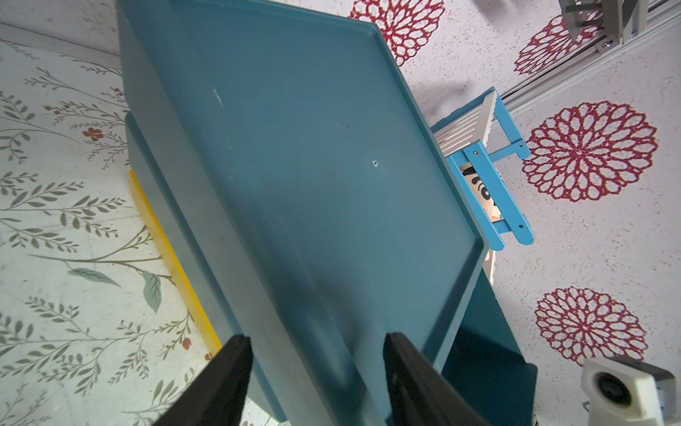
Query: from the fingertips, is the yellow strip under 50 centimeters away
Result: Yes.
